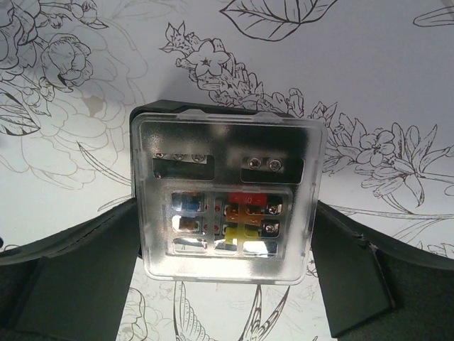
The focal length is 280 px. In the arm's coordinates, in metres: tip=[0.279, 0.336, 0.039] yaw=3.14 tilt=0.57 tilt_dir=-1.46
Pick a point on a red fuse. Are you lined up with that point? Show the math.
Red fuse: at (256, 199)
Going straight down, the gripper lands at: (218, 205)
Offset right in the picture ≈ 0.019 m
Offset up in the picture ≈ 0.012 m
Picture right, in the arm's axes = (cos(yaw), sin(yaw)) = (cos(3.14), sin(3.14)) = (-1.000, 0.002)
Picture up, in the arm's axes = (-sin(yaw), cos(yaw)) = (-0.002, -1.000)
Move = offset right · picture right + offset up · picture up = 0.019 · (-1.000, 0.002) + 0.012 · (-0.002, -1.000) = (-0.019, -0.012) m
Target = tip + move = (0.279, 0.336) + (-0.019, -0.012) = (0.260, 0.324) m
Distance to move = √((-0.019)² + (-0.012)²) = 0.022 m
Lined up (within 0.02 m)? 0.022 ≥ 0.02, so no
